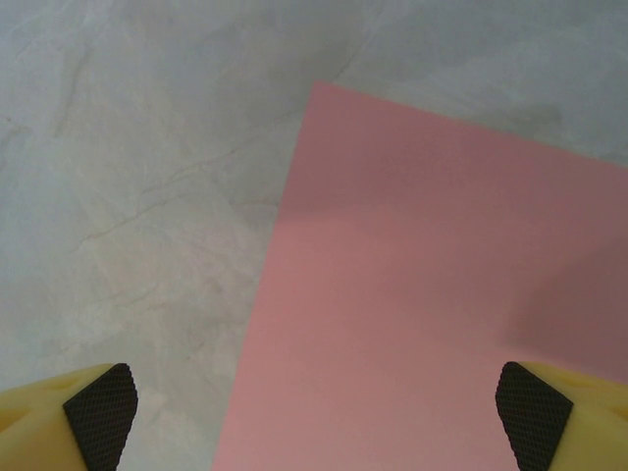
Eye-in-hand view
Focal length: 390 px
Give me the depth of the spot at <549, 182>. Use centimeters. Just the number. 9
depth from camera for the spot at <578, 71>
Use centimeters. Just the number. 9
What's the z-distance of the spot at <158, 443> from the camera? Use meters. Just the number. 0.17
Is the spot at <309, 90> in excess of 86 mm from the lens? Yes
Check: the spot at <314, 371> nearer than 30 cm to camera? Yes
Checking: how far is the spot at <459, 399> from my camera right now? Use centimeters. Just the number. 11
